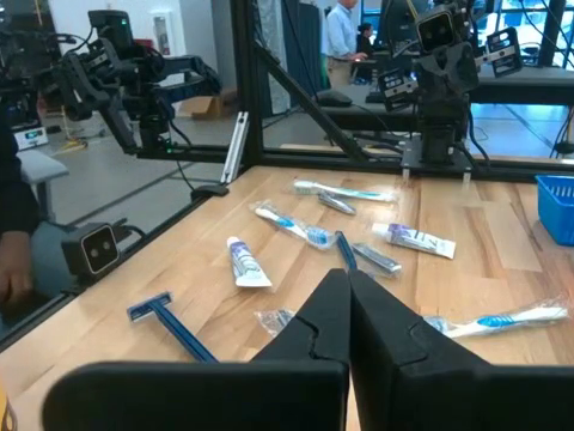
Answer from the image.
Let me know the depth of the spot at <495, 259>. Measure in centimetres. 43.1
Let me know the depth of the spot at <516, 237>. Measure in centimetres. 47.4
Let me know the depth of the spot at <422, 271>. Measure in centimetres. 41.6
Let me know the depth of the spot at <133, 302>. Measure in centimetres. 39.3
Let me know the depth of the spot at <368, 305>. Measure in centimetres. 7.9
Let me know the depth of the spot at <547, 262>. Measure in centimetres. 41.8
